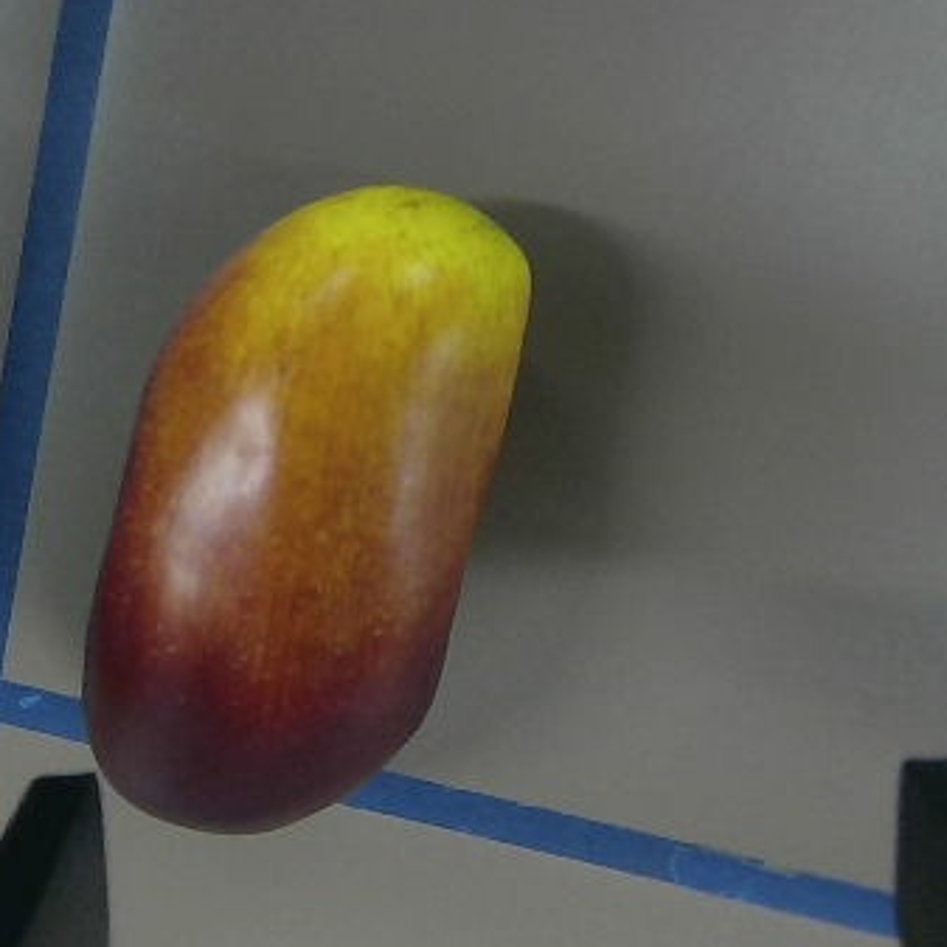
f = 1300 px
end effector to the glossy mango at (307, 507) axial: 4.3 centimetres
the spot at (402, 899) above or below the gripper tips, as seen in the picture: Below
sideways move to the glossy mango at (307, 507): Left by 2.5 centimetres
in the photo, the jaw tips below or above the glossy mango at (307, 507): Below
